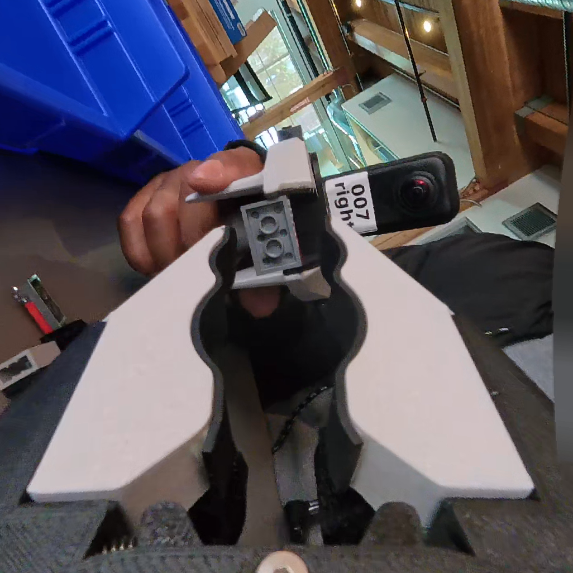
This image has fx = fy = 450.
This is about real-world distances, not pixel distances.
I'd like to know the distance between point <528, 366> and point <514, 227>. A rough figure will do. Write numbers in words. four hundred thirty-three centimetres
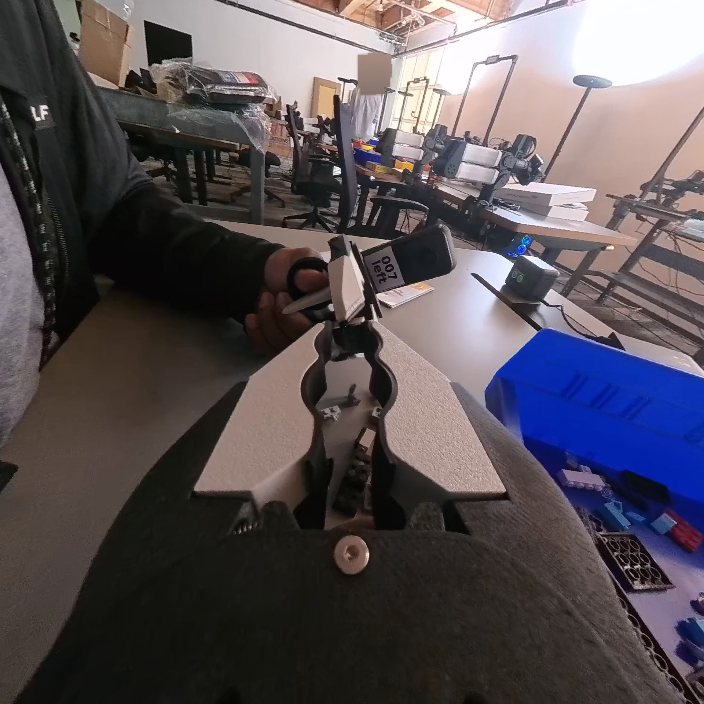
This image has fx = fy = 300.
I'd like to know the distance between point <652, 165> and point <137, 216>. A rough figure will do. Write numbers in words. four hundred twenty-six centimetres
